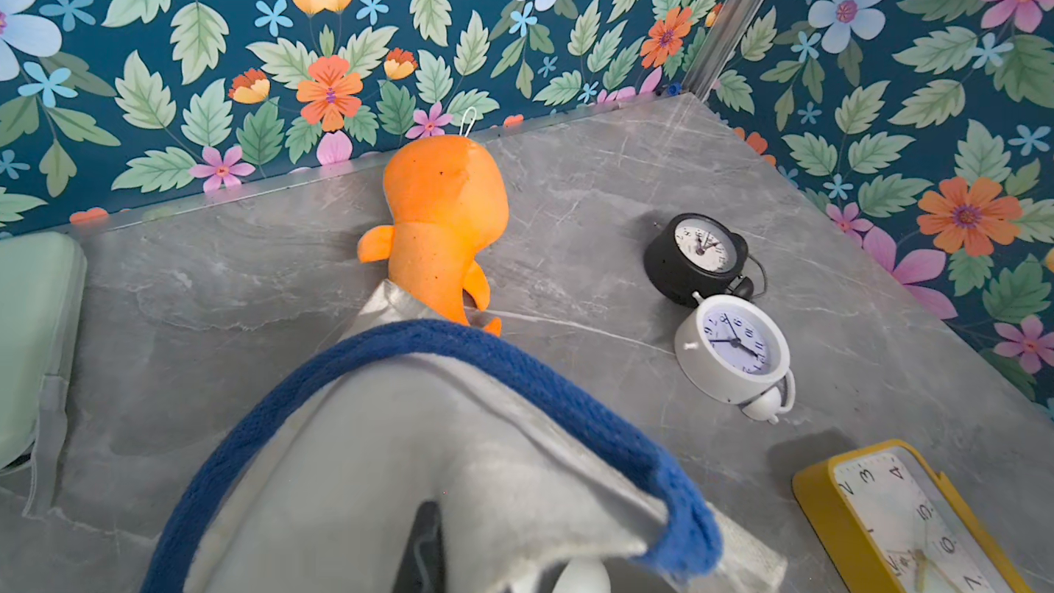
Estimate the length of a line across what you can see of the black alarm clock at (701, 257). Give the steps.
True size ~ 10.2 cm
Edges: (644, 266), (748, 251)
Size in the image = sqrt((748 - 644)**2 + (266 - 251)**2) = 105 px
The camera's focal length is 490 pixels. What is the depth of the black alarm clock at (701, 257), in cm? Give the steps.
Distance = focal length * true size / size in the image = 490 * 10.2 / 105 = 47.6 cm
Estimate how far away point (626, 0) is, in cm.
60.4
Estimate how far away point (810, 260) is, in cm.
57.5
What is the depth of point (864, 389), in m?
0.482
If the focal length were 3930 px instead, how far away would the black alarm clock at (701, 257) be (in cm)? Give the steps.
Distance = focal length * true size / size in the image = 3930 * 10.2 / 105 = 381.8 cm
